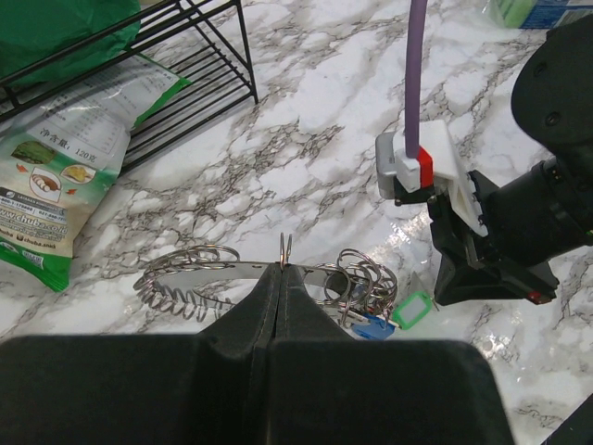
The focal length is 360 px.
camera depth of point column 91, row 242:
40.0 cm
camera depth of point column 34, row 91:
30.4 cm
camera depth of point column 470, row 415:
2.9 cm
camera depth of point column 386, row 34:
50.6 cm
camera depth of point column 518, row 289:
25.2 cm
camera depth of point column 240, row 309:
9.6 cm
